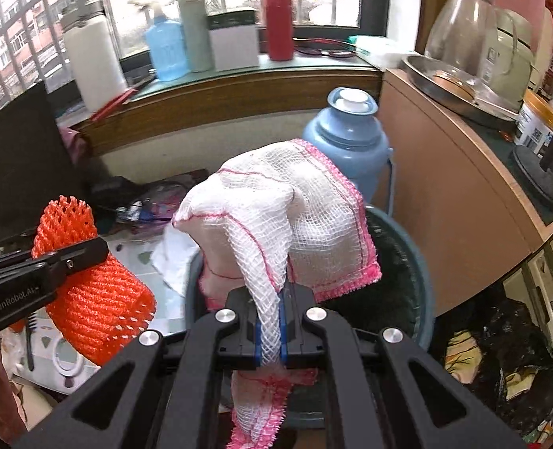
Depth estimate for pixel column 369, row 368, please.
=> 0.067 m
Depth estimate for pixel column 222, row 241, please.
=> 0.117 m
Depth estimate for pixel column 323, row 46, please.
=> 0.432 m
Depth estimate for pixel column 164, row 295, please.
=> 0.406 m
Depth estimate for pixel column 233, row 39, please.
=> 0.337 m
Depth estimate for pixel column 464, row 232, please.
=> 0.280 m
